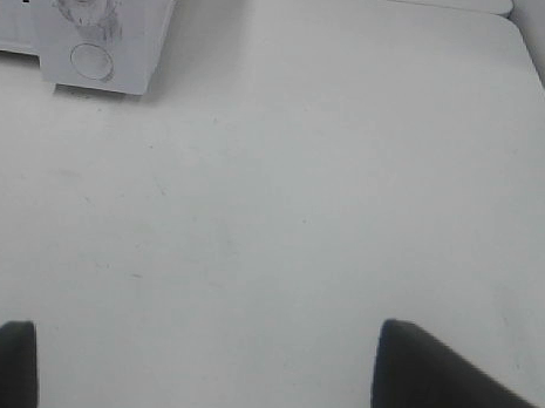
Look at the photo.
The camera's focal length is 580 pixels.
Tell me the width of the round button seen at (93, 62) in the real world. (Unit: centimetres)
3.6 cm
Quick check: how far is the microwave seen at (87, 11) from the round button seen at (93, 62), in centimetres?
6.2 cm
